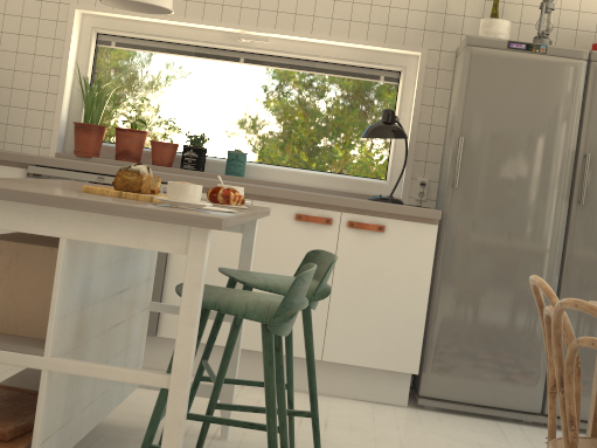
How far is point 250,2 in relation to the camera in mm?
5359

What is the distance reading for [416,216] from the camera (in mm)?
4809

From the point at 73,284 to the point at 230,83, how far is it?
3.00 meters

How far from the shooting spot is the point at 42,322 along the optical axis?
2.71m

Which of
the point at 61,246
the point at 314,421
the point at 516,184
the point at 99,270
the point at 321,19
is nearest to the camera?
the point at 61,246

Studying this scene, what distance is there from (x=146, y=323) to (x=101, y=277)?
858 mm

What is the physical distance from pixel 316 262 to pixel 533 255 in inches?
62.1

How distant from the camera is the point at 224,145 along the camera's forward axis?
18.3 feet

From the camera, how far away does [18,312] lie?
2.71m

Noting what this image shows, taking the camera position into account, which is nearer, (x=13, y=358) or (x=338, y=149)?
(x=13, y=358)

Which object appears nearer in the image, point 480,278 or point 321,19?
point 480,278

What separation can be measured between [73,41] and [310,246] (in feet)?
5.78

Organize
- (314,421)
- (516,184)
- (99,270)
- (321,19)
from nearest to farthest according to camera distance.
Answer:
1. (99,270)
2. (314,421)
3. (516,184)
4. (321,19)

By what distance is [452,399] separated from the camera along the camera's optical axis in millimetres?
4855

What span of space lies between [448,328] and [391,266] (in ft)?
1.28

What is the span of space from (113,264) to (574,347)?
1565mm

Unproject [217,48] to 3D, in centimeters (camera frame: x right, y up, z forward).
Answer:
(-44, 95, 555)

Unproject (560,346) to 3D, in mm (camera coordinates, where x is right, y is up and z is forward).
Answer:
(531, -248, 2126)

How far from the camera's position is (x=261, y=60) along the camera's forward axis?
18.2 ft

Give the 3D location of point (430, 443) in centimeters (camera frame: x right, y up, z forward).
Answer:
(53, -88, 424)

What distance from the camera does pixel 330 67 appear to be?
18.1 feet

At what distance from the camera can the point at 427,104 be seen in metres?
5.33

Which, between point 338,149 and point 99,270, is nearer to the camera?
point 99,270
